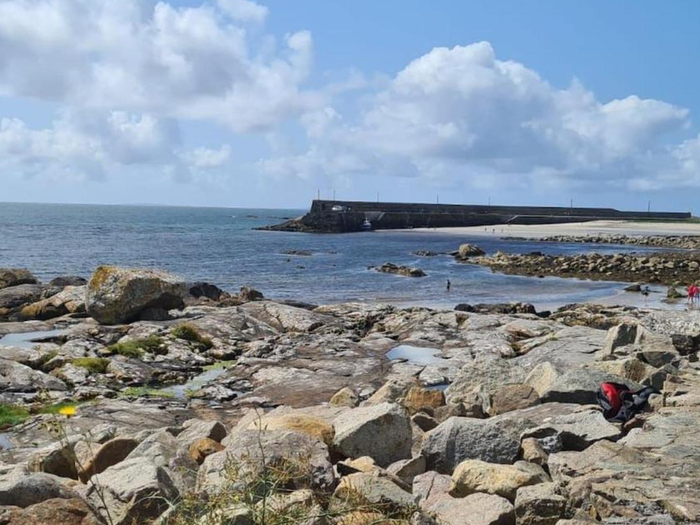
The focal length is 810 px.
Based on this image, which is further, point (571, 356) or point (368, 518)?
point (571, 356)

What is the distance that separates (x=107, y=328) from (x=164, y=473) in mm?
18352

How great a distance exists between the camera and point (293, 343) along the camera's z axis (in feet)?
70.3

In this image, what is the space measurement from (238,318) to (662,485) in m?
19.3

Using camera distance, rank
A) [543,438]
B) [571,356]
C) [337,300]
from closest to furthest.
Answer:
1. [543,438]
2. [571,356]
3. [337,300]

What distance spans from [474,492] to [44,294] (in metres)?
27.1

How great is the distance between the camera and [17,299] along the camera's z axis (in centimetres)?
2925

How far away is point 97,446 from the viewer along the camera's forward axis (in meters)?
8.23

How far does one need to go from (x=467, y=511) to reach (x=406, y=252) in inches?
2428

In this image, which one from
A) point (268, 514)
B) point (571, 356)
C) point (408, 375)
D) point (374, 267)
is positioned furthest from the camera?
point (374, 267)

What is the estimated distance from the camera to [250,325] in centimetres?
2354

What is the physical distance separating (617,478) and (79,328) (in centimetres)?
1998

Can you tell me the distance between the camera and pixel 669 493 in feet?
16.9

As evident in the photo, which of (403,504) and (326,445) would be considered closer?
(403,504)

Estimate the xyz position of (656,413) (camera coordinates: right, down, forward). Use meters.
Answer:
(2.78, 1.38, 7.49)

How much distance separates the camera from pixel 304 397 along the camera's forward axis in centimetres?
1583

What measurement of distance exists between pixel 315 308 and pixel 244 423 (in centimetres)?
1892

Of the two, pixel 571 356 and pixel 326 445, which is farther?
pixel 571 356

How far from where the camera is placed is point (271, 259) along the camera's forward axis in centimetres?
5736

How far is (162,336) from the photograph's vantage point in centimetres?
2158

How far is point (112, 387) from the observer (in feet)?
55.1

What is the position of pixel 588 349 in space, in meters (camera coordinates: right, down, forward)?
(4.41, 1.63, 15.22)

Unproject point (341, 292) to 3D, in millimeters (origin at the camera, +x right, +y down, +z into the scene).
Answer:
(-409, 1368, 37034)
